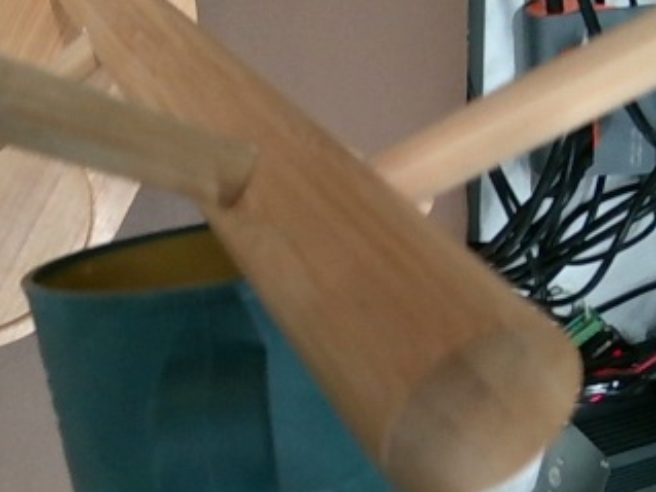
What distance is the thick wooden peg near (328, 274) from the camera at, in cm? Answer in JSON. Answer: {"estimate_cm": 9.3}
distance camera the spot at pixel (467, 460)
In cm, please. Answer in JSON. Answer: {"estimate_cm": 8.4}
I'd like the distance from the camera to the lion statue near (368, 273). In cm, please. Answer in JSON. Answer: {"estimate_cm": null}
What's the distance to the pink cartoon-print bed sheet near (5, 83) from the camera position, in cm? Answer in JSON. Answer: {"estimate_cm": null}
